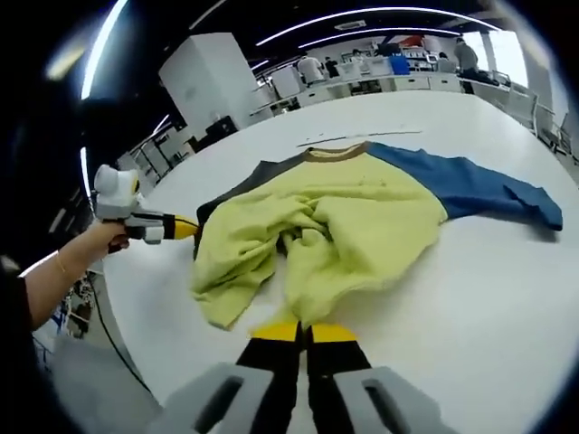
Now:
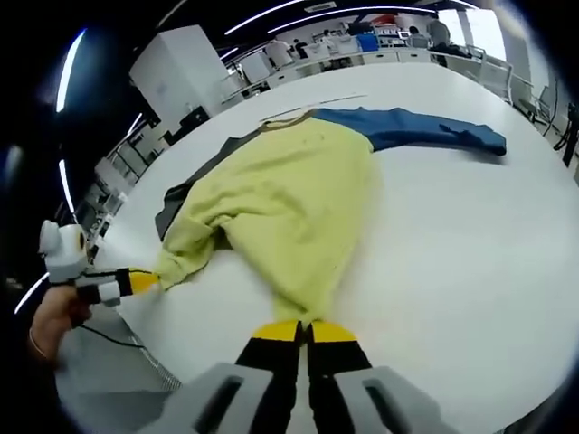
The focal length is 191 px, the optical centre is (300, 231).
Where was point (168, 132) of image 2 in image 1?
[193, 137]
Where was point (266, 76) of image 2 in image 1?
[297, 92]
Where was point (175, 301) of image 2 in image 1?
[195, 366]
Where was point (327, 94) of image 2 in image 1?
[373, 123]
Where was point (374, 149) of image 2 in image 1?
[447, 216]
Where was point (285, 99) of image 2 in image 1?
[324, 121]
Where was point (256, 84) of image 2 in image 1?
[286, 99]
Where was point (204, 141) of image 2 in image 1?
[232, 157]
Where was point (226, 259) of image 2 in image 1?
hidden
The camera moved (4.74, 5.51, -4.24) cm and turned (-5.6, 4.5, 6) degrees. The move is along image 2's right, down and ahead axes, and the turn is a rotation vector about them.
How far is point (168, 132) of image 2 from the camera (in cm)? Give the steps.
Same point in image 1: (193, 137)
Lens distortion: too large to triangulate
Estimated depth ≈ 238.4 cm
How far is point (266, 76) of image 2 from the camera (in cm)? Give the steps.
Same point in image 1: (297, 92)
Lens distortion: too large to triangulate
Estimated depth ≈ 173.9 cm
